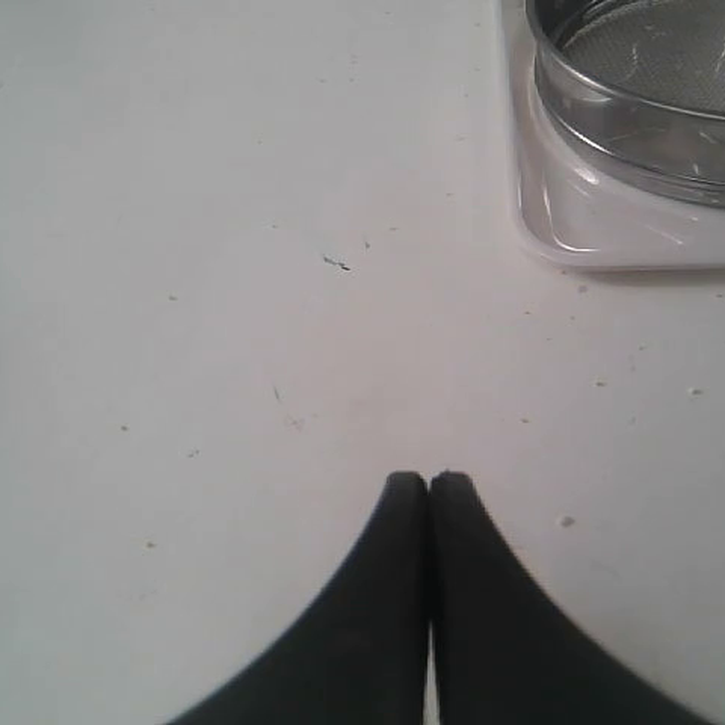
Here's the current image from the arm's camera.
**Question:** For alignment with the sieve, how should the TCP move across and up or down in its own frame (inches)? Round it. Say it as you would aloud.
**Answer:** Right four inches / up two inches.

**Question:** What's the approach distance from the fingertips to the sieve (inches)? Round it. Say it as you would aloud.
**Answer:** Eight inches.

